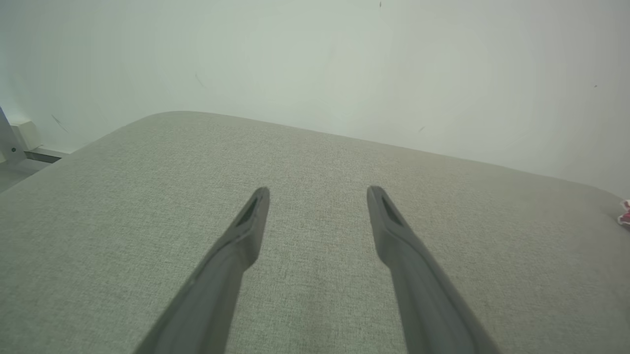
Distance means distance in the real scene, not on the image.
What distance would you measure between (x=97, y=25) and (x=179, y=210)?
67.2 cm

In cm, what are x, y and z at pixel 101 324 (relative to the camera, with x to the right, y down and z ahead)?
(-14.9, 9.6, 15.7)

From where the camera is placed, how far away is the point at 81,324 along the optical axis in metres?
0.155

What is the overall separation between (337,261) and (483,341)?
0.175m

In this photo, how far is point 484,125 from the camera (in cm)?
62.4

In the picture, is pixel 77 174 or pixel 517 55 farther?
pixel 517 55

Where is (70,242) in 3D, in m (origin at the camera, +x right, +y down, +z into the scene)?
(-0.215, 0.049, 0.199)

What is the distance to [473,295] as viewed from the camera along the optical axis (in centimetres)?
21.3

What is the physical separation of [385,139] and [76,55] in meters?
0.870

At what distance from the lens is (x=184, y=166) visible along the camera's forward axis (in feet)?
0.995

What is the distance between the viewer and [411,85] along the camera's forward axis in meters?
0.588

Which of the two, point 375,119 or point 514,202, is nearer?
point 514,202

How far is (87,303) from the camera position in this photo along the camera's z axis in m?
0.165

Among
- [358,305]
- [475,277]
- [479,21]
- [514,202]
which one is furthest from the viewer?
[479,21]

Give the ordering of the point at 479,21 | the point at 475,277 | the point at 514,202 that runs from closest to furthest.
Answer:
1. the point at 475,277
2. the point at 514,202
3. the point at 479,21

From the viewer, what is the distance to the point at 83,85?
2.108 feet

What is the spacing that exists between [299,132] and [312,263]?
29.7 centimetres

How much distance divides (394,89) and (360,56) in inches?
4.69

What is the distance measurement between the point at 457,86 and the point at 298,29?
41.1cm

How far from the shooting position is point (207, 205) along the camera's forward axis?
0.829 feet

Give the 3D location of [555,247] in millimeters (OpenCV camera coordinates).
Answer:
(295, 74, 278)

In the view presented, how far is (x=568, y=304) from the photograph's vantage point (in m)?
0.219

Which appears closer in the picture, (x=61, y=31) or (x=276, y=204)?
(x=276, y=204)
